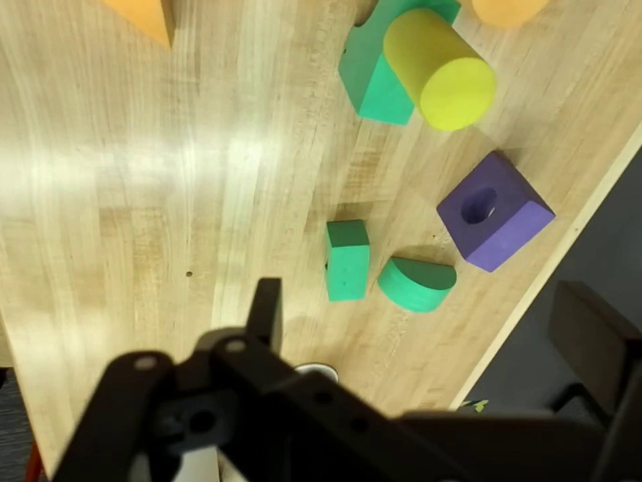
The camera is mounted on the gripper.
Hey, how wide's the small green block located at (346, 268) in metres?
0.038
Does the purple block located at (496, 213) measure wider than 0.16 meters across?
Nope.
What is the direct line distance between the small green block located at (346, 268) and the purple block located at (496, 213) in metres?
0.143
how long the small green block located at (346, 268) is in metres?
0.080
